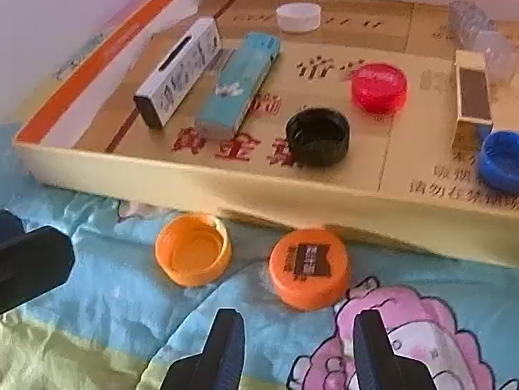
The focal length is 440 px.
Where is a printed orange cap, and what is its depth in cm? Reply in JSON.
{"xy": [308, 261], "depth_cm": 16.3}
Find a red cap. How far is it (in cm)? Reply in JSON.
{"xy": [375, 85], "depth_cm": 22.2}
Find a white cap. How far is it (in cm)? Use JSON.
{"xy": [295, 18], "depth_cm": 27.8}
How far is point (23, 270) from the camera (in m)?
0.108
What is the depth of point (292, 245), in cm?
16.8
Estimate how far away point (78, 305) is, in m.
0.172
